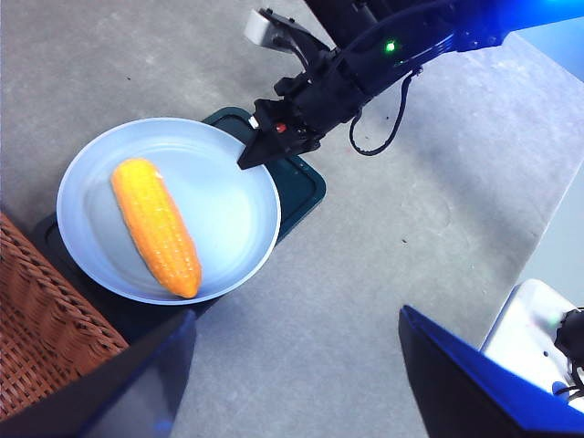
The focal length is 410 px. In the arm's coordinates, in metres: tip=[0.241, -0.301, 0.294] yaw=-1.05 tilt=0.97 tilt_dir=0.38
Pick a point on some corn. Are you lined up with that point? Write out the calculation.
Corn: at (155, 226)
Where the gripper would land if it went straight down: (236, 437)
Offset right in the image ≈ -0.091 m
Offset up in the image ≈ 0.162 m
Image right, in the arm's axes = (cos(yaw), sin(yaw)) = (cos(-1.05), sin(-1.05)) = (0.498, -0.867)
Image up, in the arm's axes = (-sin(yaw), cos(yaw)) = (0.867, 0.498)
Move = offset right × image right + offset up × image up = -0.091 × (0.498, -0.867) + 0.162 × (0.867, 0.498) = (0.095, 0.160) m
Goal = tip + move = (0.241, -0.301) + (0.095, 0.160) = (0.336, -0.141) m
Distance to move = √(0.095² + 0.160²) = 0.186 m
Lined up (within 0.02 m)? 0.186 ≥ 0.02, so no
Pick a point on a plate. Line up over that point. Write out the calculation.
Plate: at (228, 200)
Where the gripper would land if it went straight down: (236, 437)
Offset right in the image ≈ -0.029 m
Offset up in the image ≈ 0.227 m
Image right, in the arm's axes = (cos(yaw), sin(yaw)) = (cos(-1.05), sin(-1.05)) = (0.498, -0.867)
Image up, in the arm's axes = (-sin(yaw), cos(yaw)) = (0.867, 0.498)
Move = offset right × image right + offset up × image up = -0.029 × (0.498, -0.867) + 0.227 × (0.867, 0.498) = (0.182, 0.138) m
Goal = tip + move = (0.241, -0.301) + (0.182, 0.138) = (0.423, -0.163) m
Distance to move = √(0.182² + 0.138²) = 0.228 m
Already lined up (within 0.02 m)? 0.228 ≥ 0.02, so no
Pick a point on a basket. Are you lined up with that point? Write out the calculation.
Basket: at (36, 338)
Where the gripper would land if it went straight down: (236, 437)
Offset right in the image ≈ -0.167 m
Offset up in the image ≈ 0.066 m
Image right, in the arm's axes = (cos(yaw), sin(yaw)) = (cos(-1.05), sin(-1.05)) = (0.498, -0.867)
Image up, in the arm's axes = (-sin(yaw), cos(yaw)) = (0.867, 0.498)
Move = offset right × image right + offset up × image up = -0.167 × (0.498, -0.867) + 0.066 × (0.867, 0.498) = (-0.026, 0.178) m
Goal = tip + move = (0.241, -0.301) + (-0.026, 0.178) = (0.215, -0.123) m
Distance to move = √((-0.026)² + 0.178²) = 0.180 m
Lined up (within 0.02 m)? 0.180 ≥ 0.02, so no
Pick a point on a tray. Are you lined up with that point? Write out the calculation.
Tray: at (307, 182)
Where the gripper would land if it went straight down: (236, 437)
Offset right in the image ≈ 0.060 m
Offset up in the image ≈ 0.267 m
Image right, in the arm's axes = (cos(yaw), sin(yaw)) = (cos(-1.05), sin(-1.05)) = (0.498, -0.867)
Image up, in the arm's axes = (-sin(yaw), cos(yaw)) = (0.867, 0.498)
Move = offset right × image right + offset up × image up = 0.060 × (0.498, -0.867) + 0.267 × (0.867, 0.498) = (0.261, 0.081) m
Goal = tip + move = (0.241, -0.301) + (0.261, 0.081) = (0.502, -0.220) m
Distance to move = √(0.261² + 0.081²) = 0.273 m
Lined up (within 0.02 m)? 0.273 ≥ 0.02, so no
